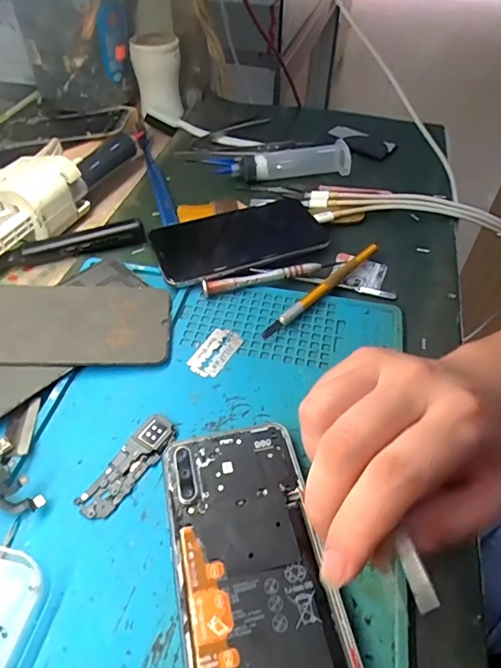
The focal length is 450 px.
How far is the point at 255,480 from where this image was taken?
241mm

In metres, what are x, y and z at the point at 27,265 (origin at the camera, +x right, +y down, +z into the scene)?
(-0.178, -0.055, 0.364)

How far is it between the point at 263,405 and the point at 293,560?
0.091 m

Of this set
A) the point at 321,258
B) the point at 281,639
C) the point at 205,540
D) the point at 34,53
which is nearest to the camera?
the point at 281,639

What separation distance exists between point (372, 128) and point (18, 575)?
0.529m

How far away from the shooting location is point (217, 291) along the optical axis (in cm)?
33.9

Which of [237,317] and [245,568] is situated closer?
[245,568]

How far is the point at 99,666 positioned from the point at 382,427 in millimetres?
156

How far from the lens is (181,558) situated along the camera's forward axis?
0.705ft

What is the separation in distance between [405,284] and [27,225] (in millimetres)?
302

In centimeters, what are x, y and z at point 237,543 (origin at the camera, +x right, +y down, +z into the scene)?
(-0.6, 10.0, 21.8)

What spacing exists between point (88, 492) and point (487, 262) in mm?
425

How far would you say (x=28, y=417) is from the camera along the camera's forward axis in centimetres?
26.7

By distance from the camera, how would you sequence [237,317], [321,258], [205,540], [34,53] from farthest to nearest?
[34,53], [321,258], [237,317], [205,540]

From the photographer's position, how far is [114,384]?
0.288 meters

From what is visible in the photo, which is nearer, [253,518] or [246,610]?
[246,610]

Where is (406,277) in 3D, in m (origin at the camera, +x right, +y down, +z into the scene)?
(0.124, -0.045, 0.362)

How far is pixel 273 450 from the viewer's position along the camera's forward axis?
0.252 meters

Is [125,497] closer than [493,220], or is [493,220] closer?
[125,497]

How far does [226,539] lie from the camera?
219 millimetres

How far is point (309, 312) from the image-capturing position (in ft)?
1.089

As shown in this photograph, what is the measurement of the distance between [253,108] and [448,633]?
557mm

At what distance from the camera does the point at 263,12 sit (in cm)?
102.5
